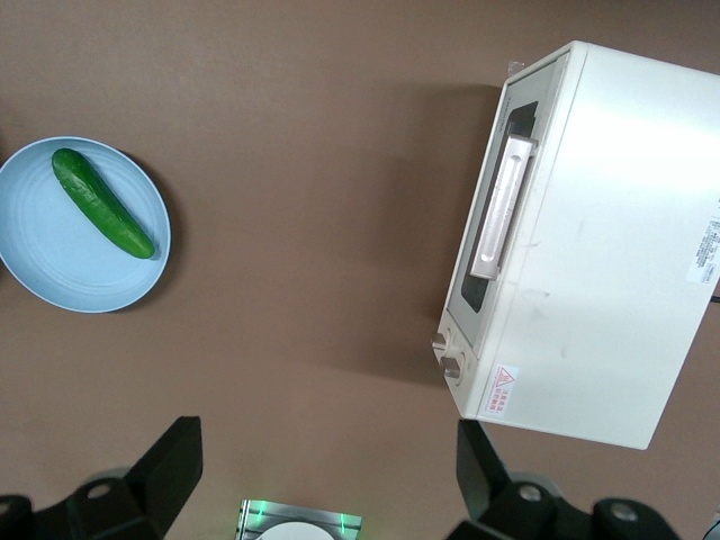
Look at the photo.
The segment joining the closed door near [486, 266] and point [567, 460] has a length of 47 cm.
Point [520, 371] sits 42 cm from the camera.
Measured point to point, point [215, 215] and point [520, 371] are 42 cm apart.
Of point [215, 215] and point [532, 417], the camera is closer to point [532, 417].
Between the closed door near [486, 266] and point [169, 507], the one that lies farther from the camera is the closed door near [486, 266].
